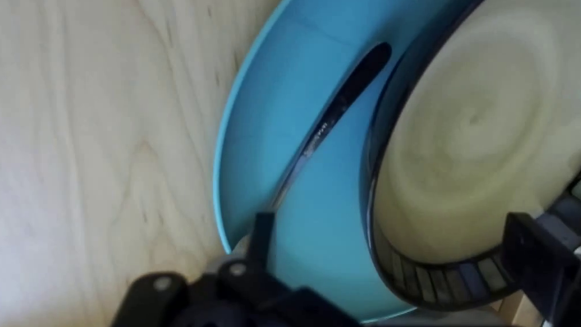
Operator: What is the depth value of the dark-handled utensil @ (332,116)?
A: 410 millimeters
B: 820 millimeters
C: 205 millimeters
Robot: C
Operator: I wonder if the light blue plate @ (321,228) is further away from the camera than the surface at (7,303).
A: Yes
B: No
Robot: A
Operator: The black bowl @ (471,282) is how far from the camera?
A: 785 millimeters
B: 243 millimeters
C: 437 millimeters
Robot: B
